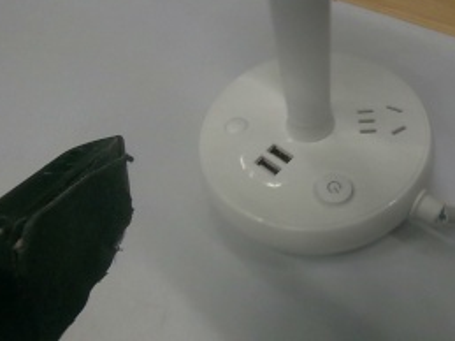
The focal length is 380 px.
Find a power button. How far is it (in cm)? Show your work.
Pixel: (334, 187)
Endpoints: (315, 188), (352, 188)
Apparent size = 352 - 315 = 37 px
Physical size ~ 1.6 cm
Depth = focal length * physical size / apparent size = 380 * 1.6 / 37 = 16.4 cm
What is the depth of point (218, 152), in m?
0.189
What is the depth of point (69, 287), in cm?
6.5
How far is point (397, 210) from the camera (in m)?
0.163
